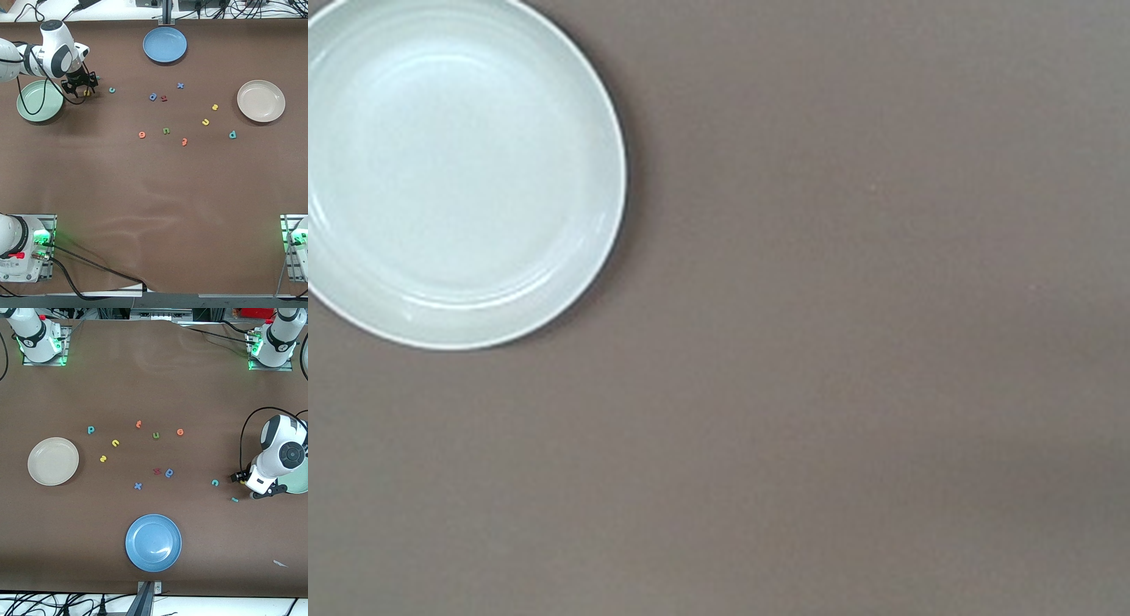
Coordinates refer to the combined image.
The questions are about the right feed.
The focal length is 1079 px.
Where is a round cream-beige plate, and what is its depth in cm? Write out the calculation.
Position in the image: (439, 165)
Opposite edges: (311, 290), (566, 35)
Apparent span = √((566 - 311)² + (290 - 35)²) = 361 px
Physical span ≈ 19.9 cm
Distance = focal length · physical span / apparent span = 1079 · 19.9 / 361 = 59.5 cm
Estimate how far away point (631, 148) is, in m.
0.594
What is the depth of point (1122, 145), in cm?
59.6
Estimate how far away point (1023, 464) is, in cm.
64.1
